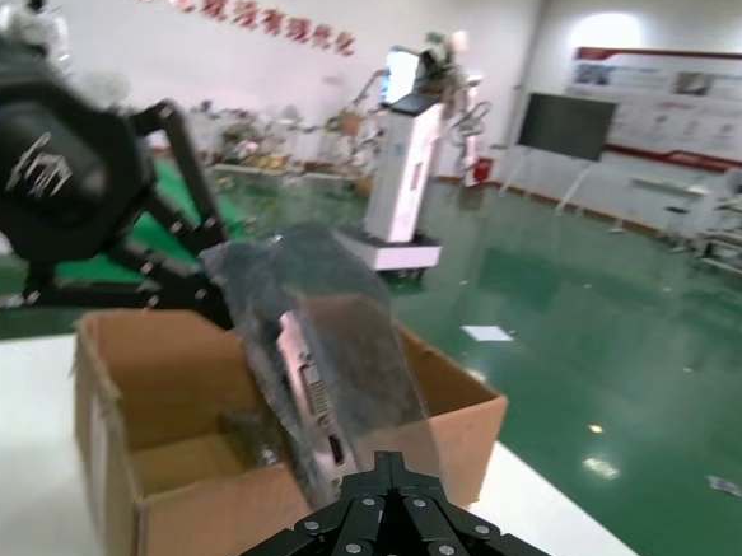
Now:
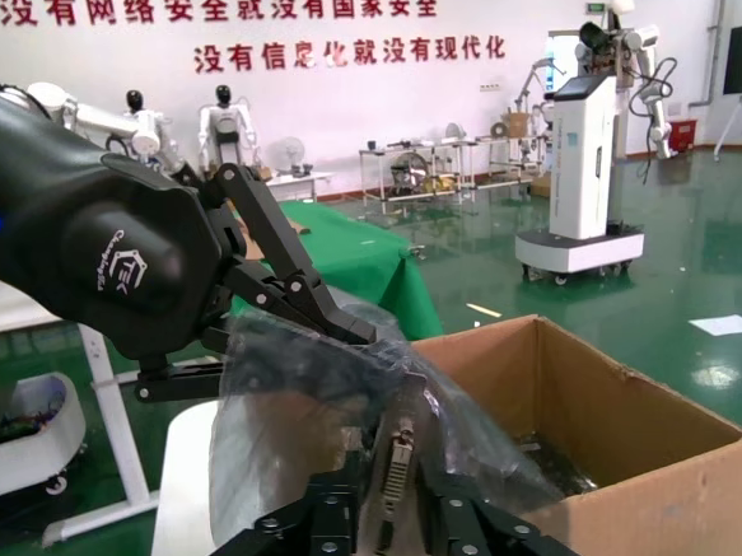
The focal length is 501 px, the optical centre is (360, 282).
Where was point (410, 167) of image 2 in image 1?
[242, 138]
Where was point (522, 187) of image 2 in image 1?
[346, 183]
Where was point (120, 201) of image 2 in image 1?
[49, 107]
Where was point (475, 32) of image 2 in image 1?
[329, 22]
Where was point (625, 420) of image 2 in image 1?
[418, 385]
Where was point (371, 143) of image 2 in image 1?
[206, 102]
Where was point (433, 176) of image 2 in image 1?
[264, 152]
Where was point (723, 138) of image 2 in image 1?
[510, 180]
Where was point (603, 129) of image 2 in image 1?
[425, 148]
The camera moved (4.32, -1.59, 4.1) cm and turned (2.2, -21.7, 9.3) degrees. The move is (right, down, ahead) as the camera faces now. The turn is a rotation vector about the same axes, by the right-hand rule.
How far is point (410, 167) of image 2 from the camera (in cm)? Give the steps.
Match in image 1: (242, 138)
Lens distortion: small
Without the rotation = (242, 138) rotated by (-2.2, 21.7, -9.3) degrees = (414, 167)
Shift in x = 414 - 410 = 4 px, too small to triangulate
Depth by eye ≈ 560.8 cm
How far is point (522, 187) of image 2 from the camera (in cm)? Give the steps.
Match in image 1: (346, 183)
Lens distortion: small
Without the rotation = (346, 183) rotated by (-2.2, 21.7, -9.3) degrees = (526, 186)
Shift in x = 526 - 522 = 4 px, too small to triangulate
Depth by eye ≈ 583.4 cm
